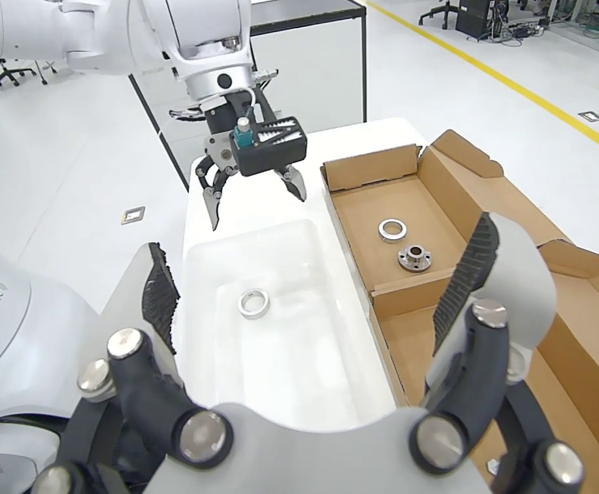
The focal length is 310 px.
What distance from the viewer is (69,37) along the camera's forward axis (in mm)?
353

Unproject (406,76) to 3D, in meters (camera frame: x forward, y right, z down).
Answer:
(2.499, 0.887, -1.453)

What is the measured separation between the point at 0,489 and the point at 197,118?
53.4cm

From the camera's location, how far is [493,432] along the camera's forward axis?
1.150 feet

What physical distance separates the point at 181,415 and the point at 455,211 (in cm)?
58.5

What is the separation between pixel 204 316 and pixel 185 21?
399 millimetres

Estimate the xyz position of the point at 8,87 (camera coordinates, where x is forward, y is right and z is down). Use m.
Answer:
(4.081, -3.841, -2.078)

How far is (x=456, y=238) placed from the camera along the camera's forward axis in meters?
0.540

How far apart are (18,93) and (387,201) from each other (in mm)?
5160

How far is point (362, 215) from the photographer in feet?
2.005

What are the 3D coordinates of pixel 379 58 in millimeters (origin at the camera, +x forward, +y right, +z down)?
(2846, 741, -1827)

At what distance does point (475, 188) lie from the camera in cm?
58.2

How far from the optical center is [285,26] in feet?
2.899

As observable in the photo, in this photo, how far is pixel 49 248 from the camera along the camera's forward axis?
1780mm

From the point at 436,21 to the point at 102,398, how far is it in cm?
443.4

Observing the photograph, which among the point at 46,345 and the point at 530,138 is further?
the point at 530,138

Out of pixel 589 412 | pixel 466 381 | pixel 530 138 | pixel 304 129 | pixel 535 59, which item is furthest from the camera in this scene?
pixel 535 59

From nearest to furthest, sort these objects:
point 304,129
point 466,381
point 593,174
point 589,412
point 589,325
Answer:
point 466,381 → point 589,412 → point 589,325 → point 304,129 → point 593,174

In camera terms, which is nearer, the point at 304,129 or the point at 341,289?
the point at 341,289

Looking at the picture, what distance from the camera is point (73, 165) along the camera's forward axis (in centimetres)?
234.6

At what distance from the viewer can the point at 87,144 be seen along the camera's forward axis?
2.536 m

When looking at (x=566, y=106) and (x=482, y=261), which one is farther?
(x=566, y=106)

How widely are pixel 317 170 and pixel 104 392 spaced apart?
2.244 ft
